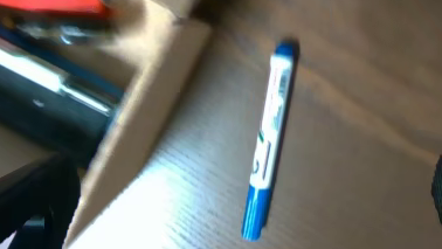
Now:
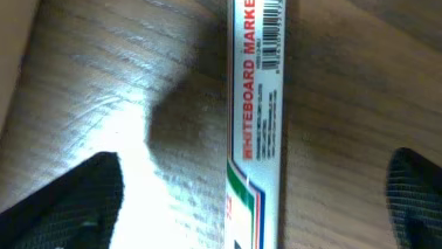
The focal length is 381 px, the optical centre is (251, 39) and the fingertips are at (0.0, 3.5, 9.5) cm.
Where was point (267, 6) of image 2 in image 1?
[282, 74]
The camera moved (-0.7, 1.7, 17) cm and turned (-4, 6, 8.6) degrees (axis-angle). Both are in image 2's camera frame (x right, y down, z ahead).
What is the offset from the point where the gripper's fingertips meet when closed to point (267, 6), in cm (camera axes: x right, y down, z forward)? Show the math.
Same point in image 1: (282, 74)
Lens distortion: small, but the point shifts too little to triangulate reliably
Depth ≈ 9.7 cm
Right of the camera = (x - centre x) · depth / focal length = (267 - 251) · 9.7 / 381 = 0.4 cm
Down from the camera = (y - centre y) · depth / focal length = (6 - 39) · 9.7 / 381 = -0.8 cm
Offset = (right, down, depth) - fingertips = (0.4, -0.8, 9.7) - (0.0, 3.5, 9.5) = (0.4, -4.3, 0.2) cm
Would closing now pinch that exact spot? no
